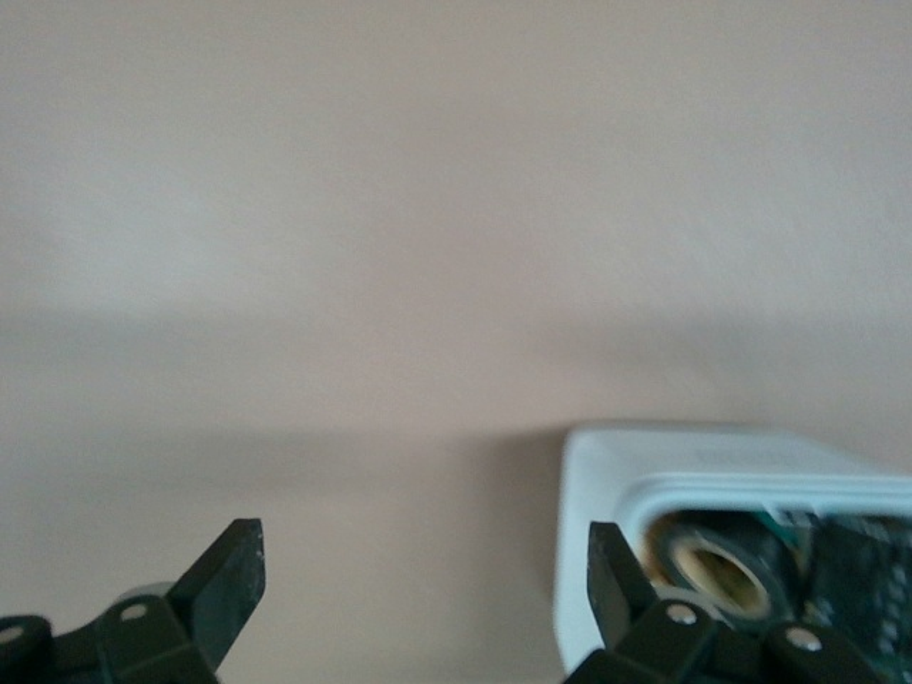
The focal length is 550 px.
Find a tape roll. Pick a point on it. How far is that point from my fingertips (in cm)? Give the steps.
Where the fingertips would meet: at (425, 556), depth ~ 16.4 cm
Tape roll: at (723, 556), depth ~ 21.9 cm
Ahead = object depth - fingertip depth = 21.9 - 16.4 = 5.5 cm
Right of the fingertips ~ 11.5 cm
Down from the fingertips ~ 2.1 cm
Total distance = sqrt(ahead**2 + right**2 + down**2) = sqrt(5.5**2 + 11.5**2 + 2.1**2) = 12.9 cm
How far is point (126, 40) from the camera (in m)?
0.305
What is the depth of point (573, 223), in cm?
32.0
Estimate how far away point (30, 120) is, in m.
0.309
